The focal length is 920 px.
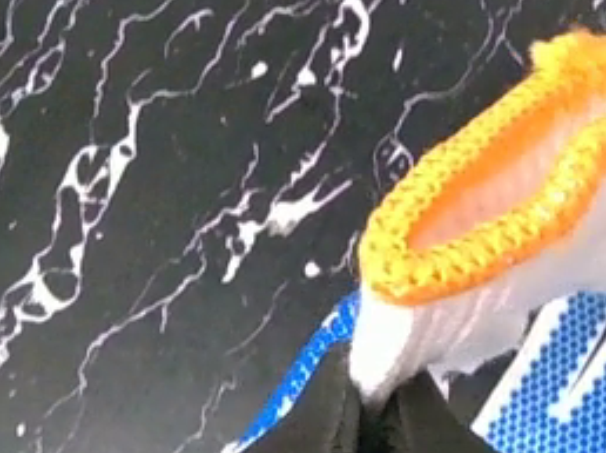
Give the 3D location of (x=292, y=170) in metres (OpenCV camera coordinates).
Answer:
(-0.004, -0.023, 0.382)

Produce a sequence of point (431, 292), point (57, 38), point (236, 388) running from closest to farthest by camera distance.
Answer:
1. point (431, 292)
2. point (236, 388)
3. point (57, 38)

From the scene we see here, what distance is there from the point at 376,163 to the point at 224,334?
92mm

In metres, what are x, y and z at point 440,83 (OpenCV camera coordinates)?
(0.057, -0.059, 0.377)

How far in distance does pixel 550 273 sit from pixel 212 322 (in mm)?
264

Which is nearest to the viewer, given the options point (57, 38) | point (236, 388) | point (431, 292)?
point (431, 292)

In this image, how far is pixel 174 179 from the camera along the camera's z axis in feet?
1.286

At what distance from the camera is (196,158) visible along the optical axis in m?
0.392

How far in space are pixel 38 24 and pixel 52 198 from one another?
0.272 ft

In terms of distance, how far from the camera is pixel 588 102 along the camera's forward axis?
10.8 cm

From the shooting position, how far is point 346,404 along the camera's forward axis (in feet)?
0.360

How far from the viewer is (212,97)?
398 mm

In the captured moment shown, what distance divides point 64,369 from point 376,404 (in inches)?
11.39

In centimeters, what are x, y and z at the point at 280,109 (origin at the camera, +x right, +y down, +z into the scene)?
(-0.9, -4.9, 39.0)

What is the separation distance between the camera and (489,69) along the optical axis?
0.374 m

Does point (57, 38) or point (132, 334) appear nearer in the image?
point (132, 334)

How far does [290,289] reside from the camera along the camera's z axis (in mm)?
369

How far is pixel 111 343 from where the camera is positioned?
14.95 inches

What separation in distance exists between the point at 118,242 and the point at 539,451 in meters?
0.189

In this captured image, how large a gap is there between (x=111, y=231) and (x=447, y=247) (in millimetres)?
306

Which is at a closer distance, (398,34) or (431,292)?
(431,292)

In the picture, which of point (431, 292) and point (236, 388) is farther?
point (236, 388)

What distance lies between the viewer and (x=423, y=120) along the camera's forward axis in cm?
37.5
